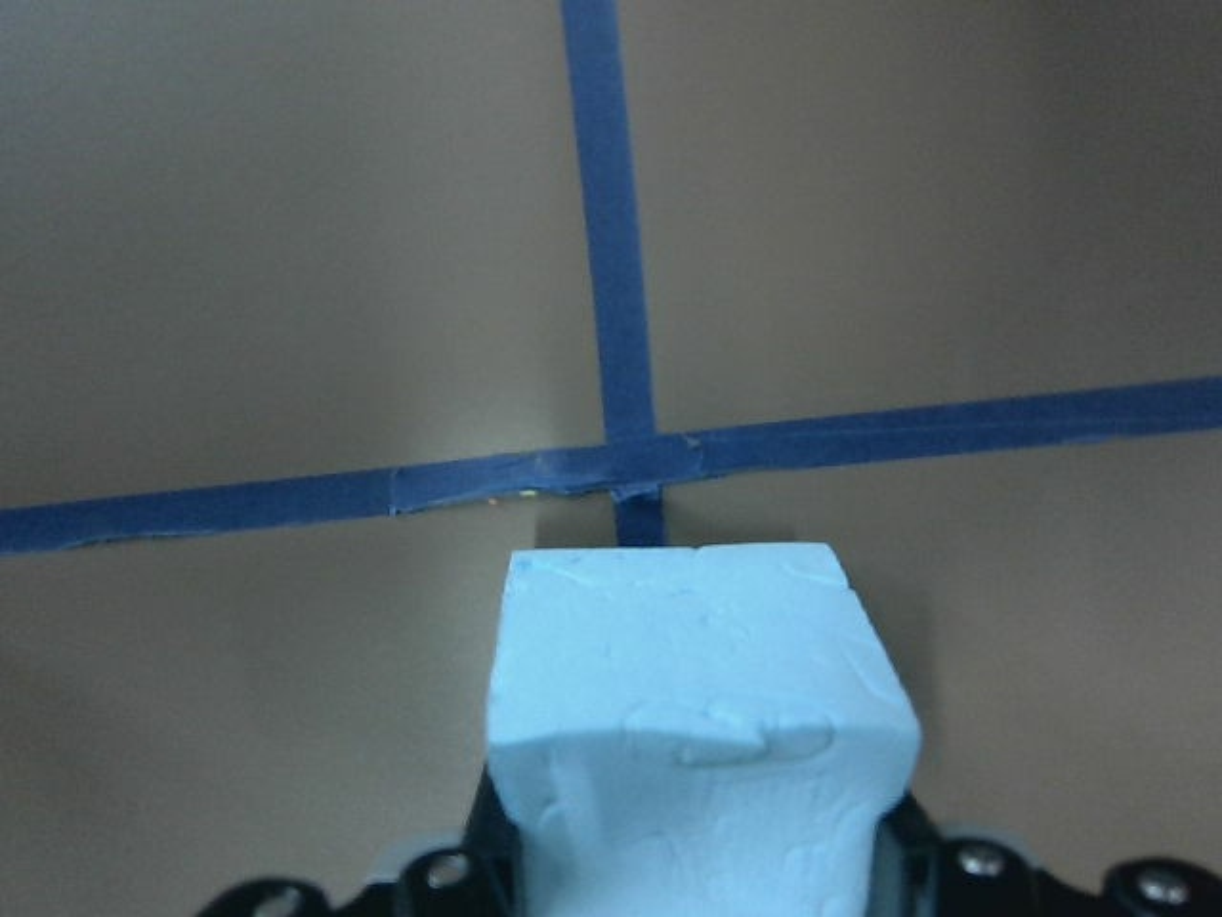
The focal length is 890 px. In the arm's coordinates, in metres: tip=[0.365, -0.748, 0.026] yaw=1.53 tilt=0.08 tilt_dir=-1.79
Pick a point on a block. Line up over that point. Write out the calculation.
Block: at (707, 734)
Spot straight below the gripper: (681, 722)
Error right in the image: about 0.005 m
Error up in the image: about 0.025 m
Image right, in the arm's axes = (cos(yaw), sin(yaw)) = (cos(1.53), sin(1.53)) = (0.041, 0.999)
Image up, in the arm's axes = (-sin(yaw), cos(yaw)) = (-0.999, 0.041)
Move = error right * image right + error up * image up = 0.005 * (0.041, 0.999) + 0.025 * (-0.999, 0.041) = (-0.025, 0.006) m
New position = tip + move = (0.365, -0.748) + (-0.025, 0.006) = (0.340, -0.742) m
Length of the move = sqrt((-0.025)^2 + 0.006^2) = 0.026 m
Already lined up (within 0.02 m)? 0.026 >= 0.02, so no
